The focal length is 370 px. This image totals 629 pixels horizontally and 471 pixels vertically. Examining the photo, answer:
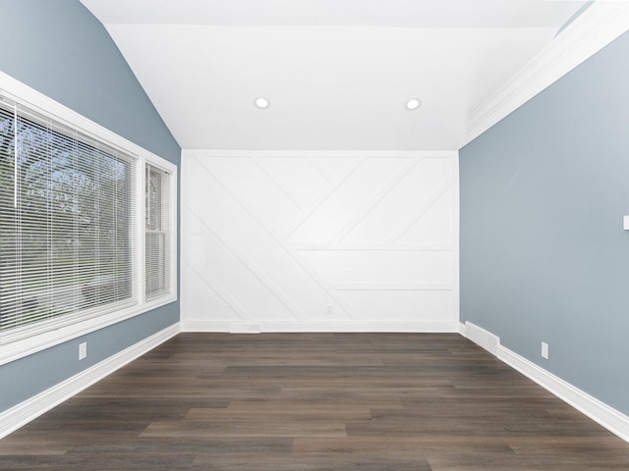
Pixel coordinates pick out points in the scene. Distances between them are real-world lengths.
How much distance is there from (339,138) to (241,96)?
1303mm

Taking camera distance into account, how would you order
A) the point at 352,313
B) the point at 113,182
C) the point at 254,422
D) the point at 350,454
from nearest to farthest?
the point at 350,454 < the point at 254,422 < the point at 113,182 < the point at 352,313

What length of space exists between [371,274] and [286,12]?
3132 mm

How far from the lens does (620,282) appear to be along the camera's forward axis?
88.3 inches

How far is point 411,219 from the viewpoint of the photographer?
4859mm

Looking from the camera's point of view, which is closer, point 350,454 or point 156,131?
point 350,454

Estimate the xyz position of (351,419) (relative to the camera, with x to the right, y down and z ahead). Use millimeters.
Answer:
(238, 1192, 2410)

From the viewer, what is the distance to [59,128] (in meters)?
2.71

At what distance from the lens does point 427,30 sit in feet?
10.6

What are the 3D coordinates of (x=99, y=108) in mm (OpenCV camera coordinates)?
(-1809, -1072, 3139)

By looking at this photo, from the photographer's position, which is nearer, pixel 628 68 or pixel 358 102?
pixel 628 68

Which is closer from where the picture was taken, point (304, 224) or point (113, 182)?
point (113, 182)

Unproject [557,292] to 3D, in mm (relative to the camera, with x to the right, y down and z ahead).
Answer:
(1849, 437, 2832)

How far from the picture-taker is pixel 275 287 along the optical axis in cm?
486

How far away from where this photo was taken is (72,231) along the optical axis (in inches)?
113

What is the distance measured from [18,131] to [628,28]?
3731mm

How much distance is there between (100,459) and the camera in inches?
77.1

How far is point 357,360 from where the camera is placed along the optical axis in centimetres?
366

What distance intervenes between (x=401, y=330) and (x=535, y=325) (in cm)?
192

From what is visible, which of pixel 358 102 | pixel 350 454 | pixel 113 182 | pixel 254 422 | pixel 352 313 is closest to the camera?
pixel 350 454

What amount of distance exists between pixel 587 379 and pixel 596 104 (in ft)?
6.00

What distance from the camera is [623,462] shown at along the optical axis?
1.94m

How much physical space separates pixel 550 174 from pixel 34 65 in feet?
12.4
